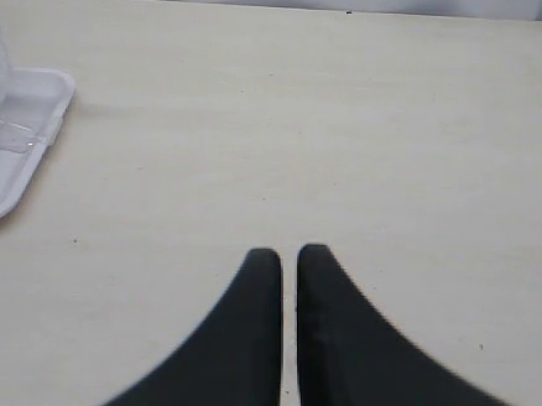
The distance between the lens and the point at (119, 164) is 44.4 cm.
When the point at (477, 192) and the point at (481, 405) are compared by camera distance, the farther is the point at (477, 192).
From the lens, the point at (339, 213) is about 42.3 cm away.
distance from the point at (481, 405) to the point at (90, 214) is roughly 36.3 cm
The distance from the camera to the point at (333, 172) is 45.8 cm.
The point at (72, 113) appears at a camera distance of 49.0 cm.
